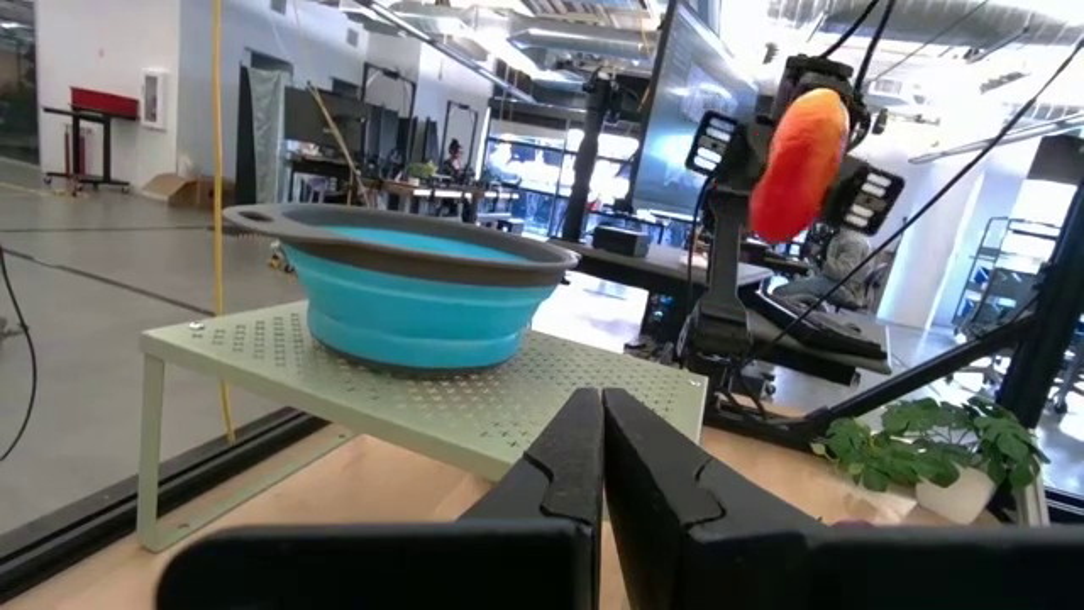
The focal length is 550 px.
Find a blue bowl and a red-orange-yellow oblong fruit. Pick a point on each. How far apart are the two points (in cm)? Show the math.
Blue bowl: at (427, 287), depth ~ 28.7 cm
Red-orange-yellow oblong fruit: at (807, 149), depth ~ 40.1 cm
Offset across the image ~ 27.5 cm
Depth offset = 40.1 - 28.7 = 11.4 cm
Straight-line distance = sqrt(offset across the image**2 + depth offset**2) = sqrt(27.5**2 + 11.4**2) = 29.8 cm
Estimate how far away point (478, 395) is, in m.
0.315
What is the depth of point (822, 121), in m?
0.399
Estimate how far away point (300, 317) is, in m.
0.388
